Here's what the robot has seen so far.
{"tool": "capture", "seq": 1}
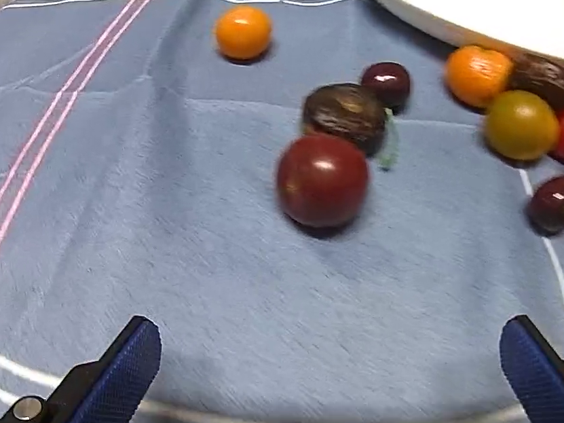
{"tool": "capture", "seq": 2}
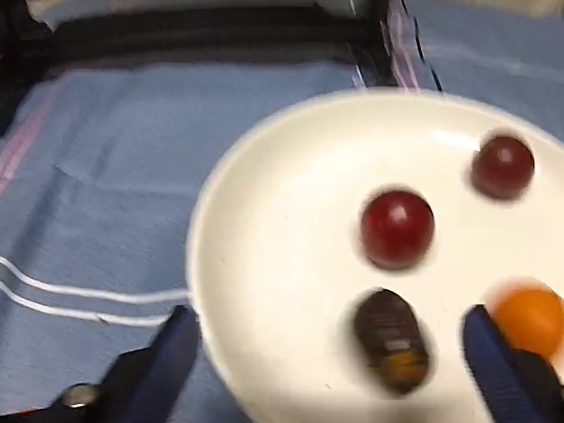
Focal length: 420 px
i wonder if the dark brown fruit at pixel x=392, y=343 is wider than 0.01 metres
Yes.
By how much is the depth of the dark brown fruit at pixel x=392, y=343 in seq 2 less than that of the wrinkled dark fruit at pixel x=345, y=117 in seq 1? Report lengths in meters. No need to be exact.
0.04
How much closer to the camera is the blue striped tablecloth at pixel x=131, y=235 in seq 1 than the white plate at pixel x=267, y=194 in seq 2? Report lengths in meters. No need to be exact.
0.07
